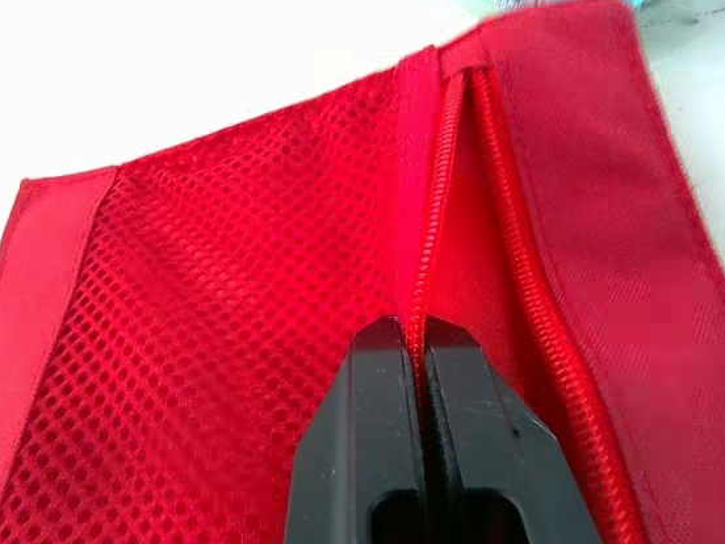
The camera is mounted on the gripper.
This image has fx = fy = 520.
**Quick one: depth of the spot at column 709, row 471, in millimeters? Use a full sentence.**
In this image, the depth of the spot at column 709, row 471 is roughly 78 millimeters.

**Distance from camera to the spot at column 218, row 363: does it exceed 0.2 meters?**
no

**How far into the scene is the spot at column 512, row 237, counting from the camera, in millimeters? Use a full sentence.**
In this image, the depth of the spot at column 512, row 237 is roughly 100 millimeters.

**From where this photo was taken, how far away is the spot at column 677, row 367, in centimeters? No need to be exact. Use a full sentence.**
The spot at column 677, row 367 has a depth from the camera of 9 centimeters.

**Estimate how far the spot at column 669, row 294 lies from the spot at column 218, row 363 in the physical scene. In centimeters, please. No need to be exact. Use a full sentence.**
distance from the spot at column 218, row 363 to the spot at column 669, row 294 is roughly 9 centimeters

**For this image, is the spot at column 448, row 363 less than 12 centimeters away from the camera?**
yes

